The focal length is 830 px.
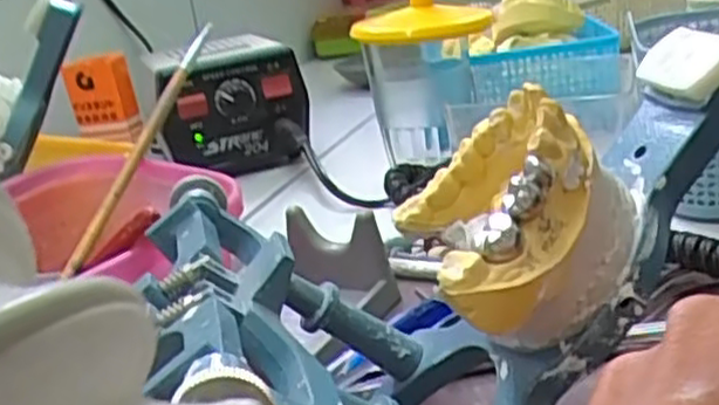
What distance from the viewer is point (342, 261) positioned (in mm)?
364

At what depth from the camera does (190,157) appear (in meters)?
0.577

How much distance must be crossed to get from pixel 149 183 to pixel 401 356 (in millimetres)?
162

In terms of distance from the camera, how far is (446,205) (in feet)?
0.791

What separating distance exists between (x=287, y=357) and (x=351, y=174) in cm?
42.5

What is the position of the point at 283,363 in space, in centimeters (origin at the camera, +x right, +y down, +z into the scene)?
(-1.7, 3.7, 19.3)

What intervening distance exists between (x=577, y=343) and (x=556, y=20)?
1.395 ft

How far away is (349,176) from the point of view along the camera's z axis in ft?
2.023

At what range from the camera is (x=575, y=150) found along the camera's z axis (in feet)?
0.671

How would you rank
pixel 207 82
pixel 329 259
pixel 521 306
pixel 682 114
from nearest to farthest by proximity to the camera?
pixel 521 306 → pixel 682 114 → pixel 329 259 → pixel 207 82

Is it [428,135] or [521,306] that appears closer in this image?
[521,306]

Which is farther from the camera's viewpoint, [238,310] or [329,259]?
[329,259]

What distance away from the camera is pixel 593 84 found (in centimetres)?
53.8

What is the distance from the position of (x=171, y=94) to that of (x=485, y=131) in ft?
0.661

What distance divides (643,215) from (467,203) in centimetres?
4.9

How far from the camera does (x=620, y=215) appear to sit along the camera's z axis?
0.689 feet

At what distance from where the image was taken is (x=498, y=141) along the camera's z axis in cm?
23.1

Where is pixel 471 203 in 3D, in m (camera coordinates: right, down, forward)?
(0.032, 0.000, 0.239)

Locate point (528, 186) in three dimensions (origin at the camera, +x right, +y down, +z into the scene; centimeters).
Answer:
(4.0, -0.4, 19.7)

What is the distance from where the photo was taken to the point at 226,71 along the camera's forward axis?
0.568m

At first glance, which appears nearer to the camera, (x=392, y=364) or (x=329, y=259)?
(x=392, y=364)

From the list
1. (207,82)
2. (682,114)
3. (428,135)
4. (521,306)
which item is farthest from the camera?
(207,82)
